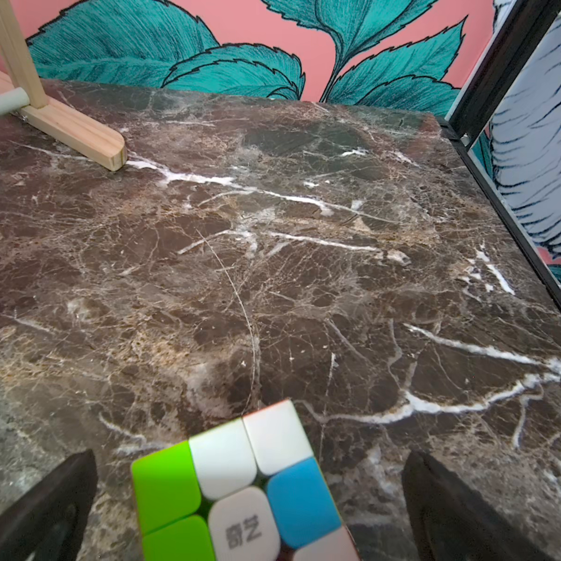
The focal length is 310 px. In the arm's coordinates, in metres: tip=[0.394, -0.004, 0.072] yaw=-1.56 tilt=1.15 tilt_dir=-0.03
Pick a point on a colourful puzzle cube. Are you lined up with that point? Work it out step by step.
Colourful puzzle cube: pixel (240, 489)
Where the gripper would land, going straight down: (248, 469)
Error right in the image ≈ -0.003 m
Error up in the image ≈ -0.005 m
Image right, in the arm's axes = (cos(yaw), sin(yaw)) = (cos(-1.56), sin(-1.56)) = (0.011, -1.000)
Image up, in the arm's axes = (-sin(yaw), cos(yaw)) = (1.000, 0.011)
Move = error right × image right + error up × image up = -0.003 × (0.011, -1.000) + (-0.005) × (1.000, 0.011) = (-0.005, 0.003) m
Target = tip + move = (0.394, -0.004) + (-0.005, 0.003) = (0.389, -0.001) m
Length of the move = √((-0.005)² + 0.003²) = 0.006 m
Lined up (within 0.02 m)? 0.006 < 0.02, so yes
